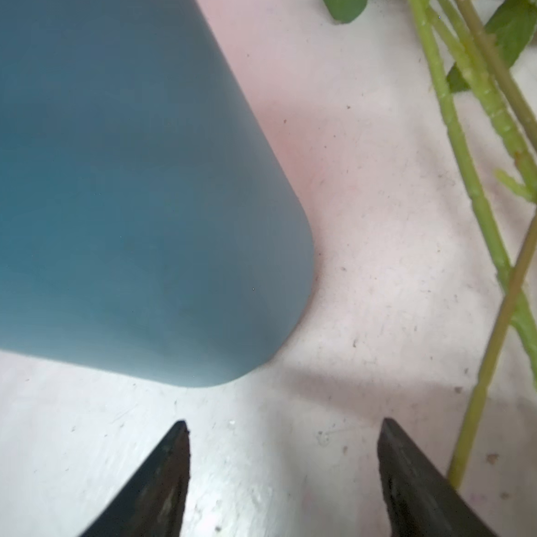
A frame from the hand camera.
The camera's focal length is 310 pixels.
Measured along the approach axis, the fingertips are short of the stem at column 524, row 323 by 28 mm.
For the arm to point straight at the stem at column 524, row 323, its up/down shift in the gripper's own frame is 20 mm up.
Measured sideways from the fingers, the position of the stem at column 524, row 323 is 86 mm right.
